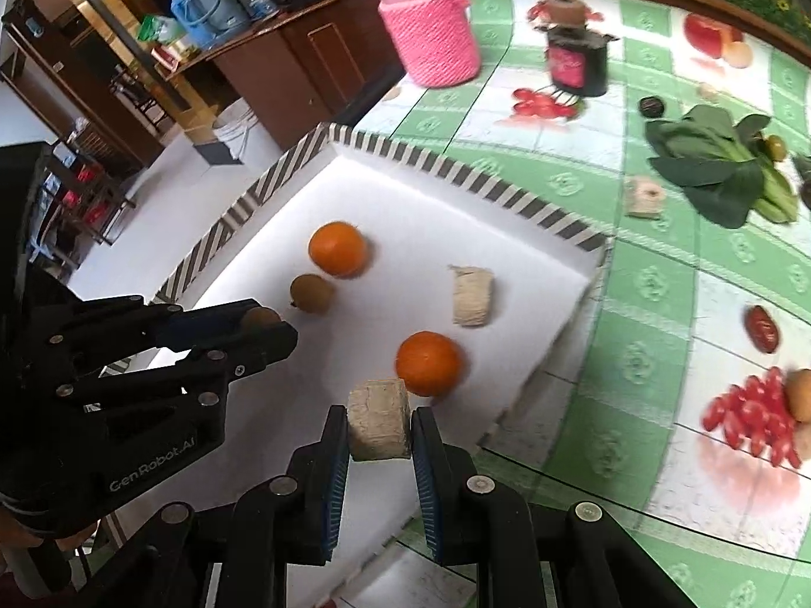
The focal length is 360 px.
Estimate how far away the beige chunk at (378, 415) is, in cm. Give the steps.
Physical span ≈ 2.5 cm
Edges: (377, 380), (380, 459)
Span in the image = √((380 - 377)² + (459 - 380)²) = 79 px
Depth = focal length · physical span / span in the image = 360 · 2.5 / 79 = 11.4 cm
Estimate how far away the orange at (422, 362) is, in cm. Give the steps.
Physical span ≈ 3.1 cm
Edges: (396, 356), (460, 372)
Span in the image = √((460 - 396)² + (372 - 356)²) = 66 px
Depth = focal length · physical span / span in the image = 360 · 3.1 / 66 = 16.9 cm
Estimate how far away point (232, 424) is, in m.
0.21
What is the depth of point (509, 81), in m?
0.27
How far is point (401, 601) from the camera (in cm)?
13.9
